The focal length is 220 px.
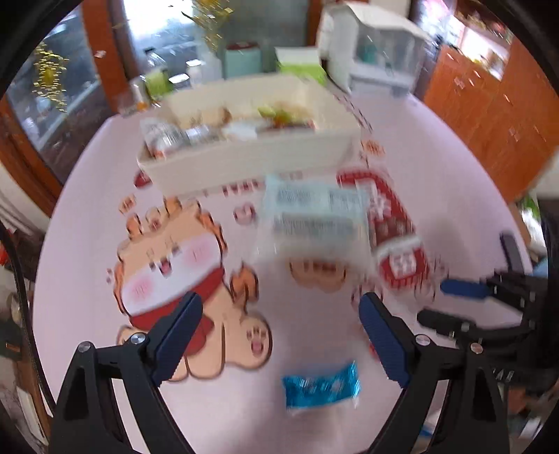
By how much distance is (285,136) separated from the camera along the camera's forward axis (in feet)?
0.810

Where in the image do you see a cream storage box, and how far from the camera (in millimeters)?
(244, 163), 277 millimeters

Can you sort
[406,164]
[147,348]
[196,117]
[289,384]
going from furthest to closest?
[196,117] > [406,164] > [289,384] > [147,348]

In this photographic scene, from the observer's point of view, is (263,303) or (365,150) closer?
(263,303)

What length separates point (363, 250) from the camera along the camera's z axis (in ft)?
0.780

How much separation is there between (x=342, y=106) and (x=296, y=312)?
30.9 centimetres

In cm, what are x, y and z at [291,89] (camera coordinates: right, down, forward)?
(2.9, -32.8, 39.6)

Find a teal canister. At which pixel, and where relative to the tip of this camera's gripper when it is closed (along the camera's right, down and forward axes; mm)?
(242, 60), offset (-94, -501, 292)

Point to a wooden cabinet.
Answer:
(489,115)

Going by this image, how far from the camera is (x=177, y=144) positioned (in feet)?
0.804

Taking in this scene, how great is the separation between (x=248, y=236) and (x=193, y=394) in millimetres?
208

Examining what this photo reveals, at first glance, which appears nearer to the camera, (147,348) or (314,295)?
(147,348)

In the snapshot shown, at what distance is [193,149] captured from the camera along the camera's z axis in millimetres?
232

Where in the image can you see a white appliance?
(377, 48)

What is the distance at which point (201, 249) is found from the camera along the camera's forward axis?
0.866 feet

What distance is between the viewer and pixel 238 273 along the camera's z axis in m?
0.249

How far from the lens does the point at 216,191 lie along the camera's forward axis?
310 millimetres

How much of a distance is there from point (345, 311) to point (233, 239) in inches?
6.41

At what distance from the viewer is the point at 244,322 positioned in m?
0.222

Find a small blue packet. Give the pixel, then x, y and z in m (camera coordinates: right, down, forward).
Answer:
(321, 388), at (0.042, 0.147, 0.169)

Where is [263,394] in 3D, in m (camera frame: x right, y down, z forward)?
(-0.016, 0.166, 0.183)

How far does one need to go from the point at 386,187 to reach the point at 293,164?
0.161 m

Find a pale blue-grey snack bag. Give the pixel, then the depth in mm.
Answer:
(314,223), 247 mm
